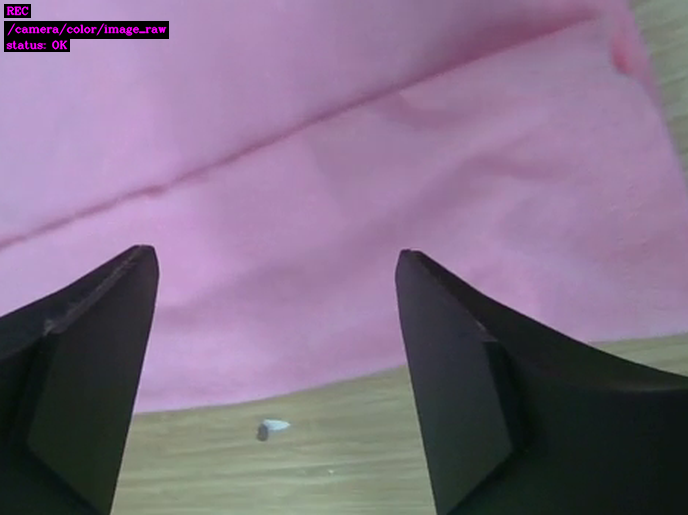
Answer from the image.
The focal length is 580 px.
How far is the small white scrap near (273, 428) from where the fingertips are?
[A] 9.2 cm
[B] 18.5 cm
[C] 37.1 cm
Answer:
B
